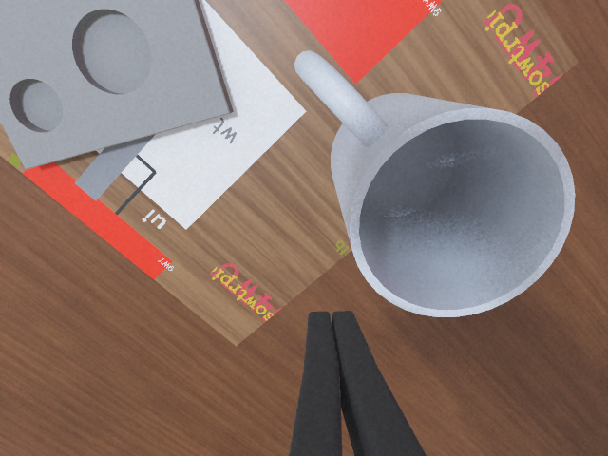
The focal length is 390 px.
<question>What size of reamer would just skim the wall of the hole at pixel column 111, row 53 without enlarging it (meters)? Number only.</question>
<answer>0.037</answer>
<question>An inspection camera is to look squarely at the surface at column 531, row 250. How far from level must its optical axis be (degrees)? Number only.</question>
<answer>0</answer>
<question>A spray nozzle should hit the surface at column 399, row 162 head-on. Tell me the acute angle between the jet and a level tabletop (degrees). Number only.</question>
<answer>90</answer>
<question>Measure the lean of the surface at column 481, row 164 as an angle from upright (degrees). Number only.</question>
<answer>0</answer>
